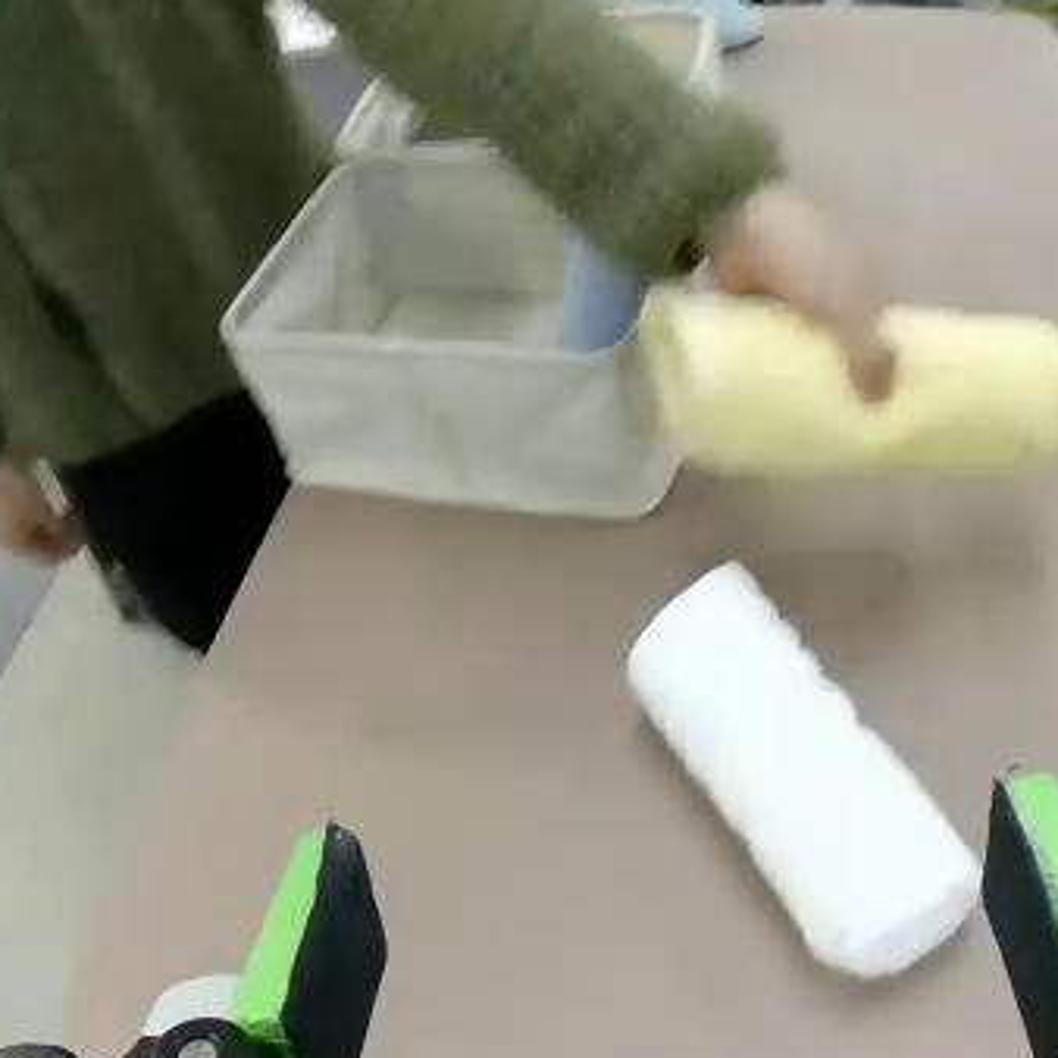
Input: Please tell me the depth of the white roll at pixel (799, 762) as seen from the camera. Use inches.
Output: Approximately 20.5 inches
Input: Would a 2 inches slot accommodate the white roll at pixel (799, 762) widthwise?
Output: No
